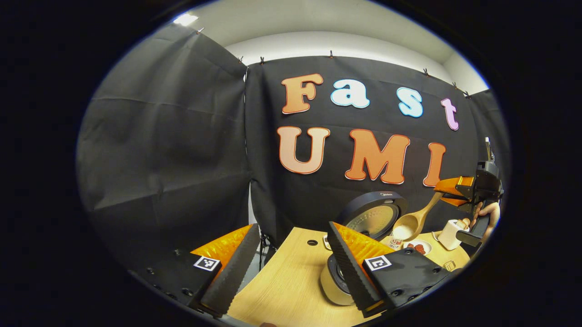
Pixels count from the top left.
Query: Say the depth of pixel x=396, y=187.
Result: 676 mm
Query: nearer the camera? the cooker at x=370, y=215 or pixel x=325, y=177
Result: The cooker at x=370, y=215
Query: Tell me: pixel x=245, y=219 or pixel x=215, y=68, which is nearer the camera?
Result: Pixel x=215, y=68
